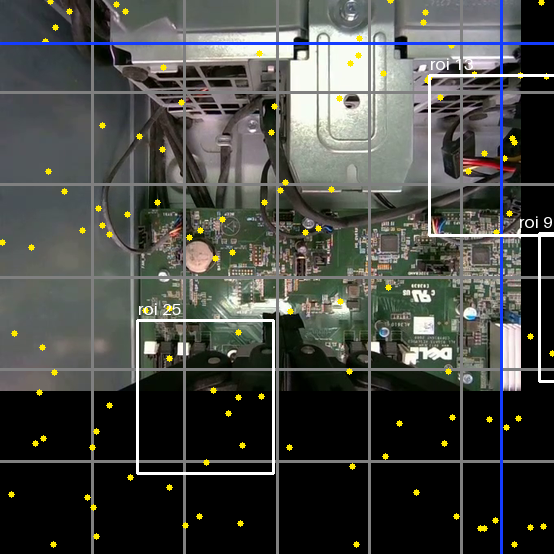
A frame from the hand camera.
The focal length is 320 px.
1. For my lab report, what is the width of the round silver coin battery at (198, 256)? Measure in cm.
2.1
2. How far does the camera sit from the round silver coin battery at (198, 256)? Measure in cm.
20.4
